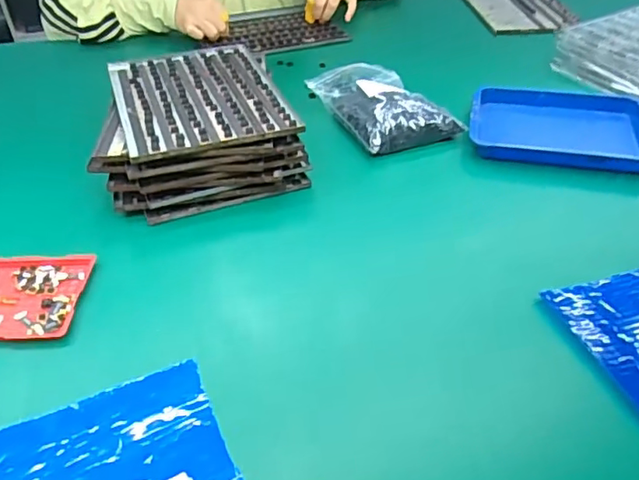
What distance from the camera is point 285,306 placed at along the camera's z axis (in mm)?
489

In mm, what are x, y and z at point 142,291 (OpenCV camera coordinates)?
(-159, 46, 510)

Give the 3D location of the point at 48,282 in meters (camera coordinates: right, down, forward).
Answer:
(-0.246, 0.038, 0.516)

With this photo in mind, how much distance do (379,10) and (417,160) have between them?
0.535 metres

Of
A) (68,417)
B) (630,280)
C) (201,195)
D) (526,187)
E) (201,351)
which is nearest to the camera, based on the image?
(68,417)

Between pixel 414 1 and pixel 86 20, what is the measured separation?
60.9 cm

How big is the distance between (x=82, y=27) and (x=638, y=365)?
0.932 m

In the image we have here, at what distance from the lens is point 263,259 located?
0.545m

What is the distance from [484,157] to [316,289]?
0.320 metres

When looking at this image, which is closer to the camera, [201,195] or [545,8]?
[201,195]

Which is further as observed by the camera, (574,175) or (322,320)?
(574,175)

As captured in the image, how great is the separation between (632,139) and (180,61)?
57.3 cm

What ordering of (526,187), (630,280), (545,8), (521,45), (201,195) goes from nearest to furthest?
(630,280) → (201,195) → (526,187) → (521,45) → (545,8)

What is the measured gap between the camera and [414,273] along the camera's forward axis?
50.7 centimetres

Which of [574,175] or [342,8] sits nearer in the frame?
[574,175]

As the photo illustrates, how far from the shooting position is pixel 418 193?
0.634 meters

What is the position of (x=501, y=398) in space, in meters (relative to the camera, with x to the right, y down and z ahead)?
(0.134, 0.116, 0.418)

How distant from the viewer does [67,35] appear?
983 millimetres

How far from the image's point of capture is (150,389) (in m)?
0.427

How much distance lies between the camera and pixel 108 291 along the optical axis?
51.0cm

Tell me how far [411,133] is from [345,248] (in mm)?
214

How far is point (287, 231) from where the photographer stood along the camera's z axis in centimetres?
58.1

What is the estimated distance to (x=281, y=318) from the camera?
47.9 cm
